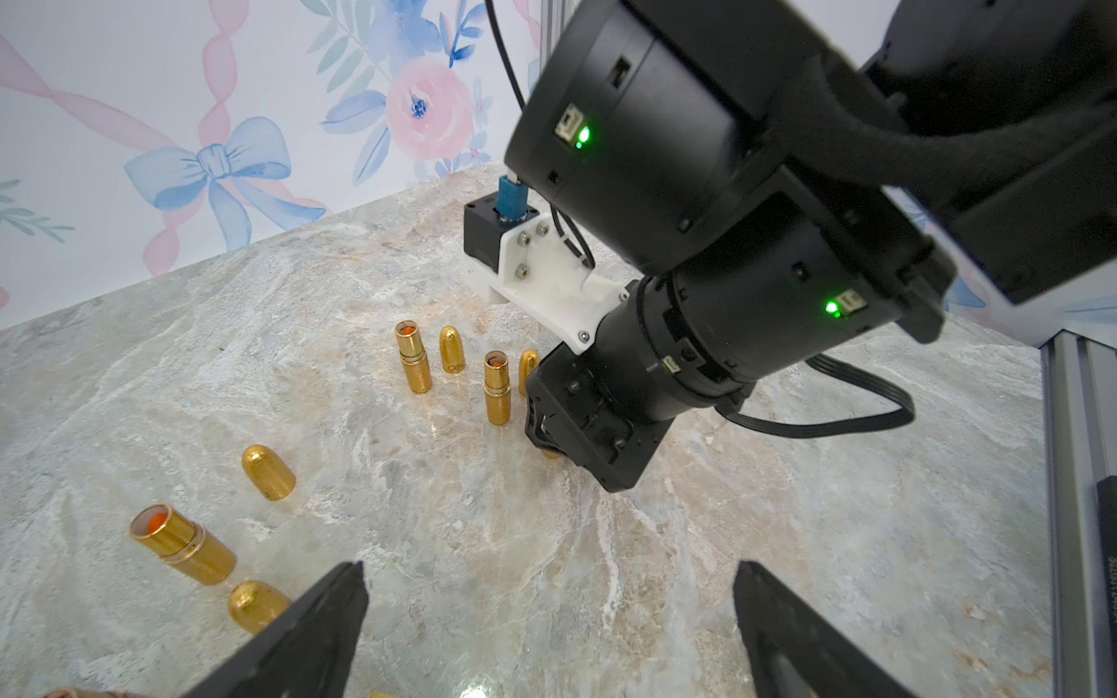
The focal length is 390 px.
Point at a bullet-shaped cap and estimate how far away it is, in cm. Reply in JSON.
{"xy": [269, 473], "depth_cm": 24.3}
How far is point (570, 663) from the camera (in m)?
0.21
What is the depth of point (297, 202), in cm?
49.0
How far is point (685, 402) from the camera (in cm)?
16.2
